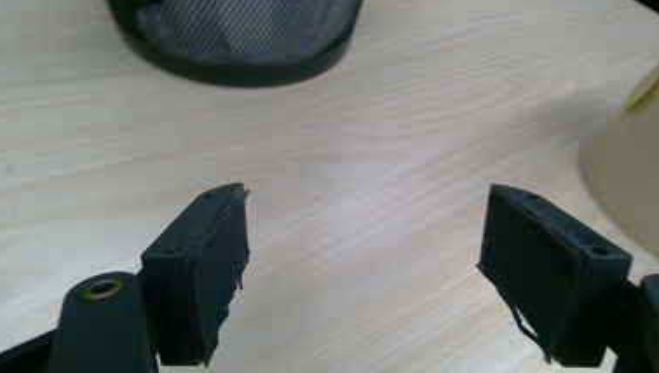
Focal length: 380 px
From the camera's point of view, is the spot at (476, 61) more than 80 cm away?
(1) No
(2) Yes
1
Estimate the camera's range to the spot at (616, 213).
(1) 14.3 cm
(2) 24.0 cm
2
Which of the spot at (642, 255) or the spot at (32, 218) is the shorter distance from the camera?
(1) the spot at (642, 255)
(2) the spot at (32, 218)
2
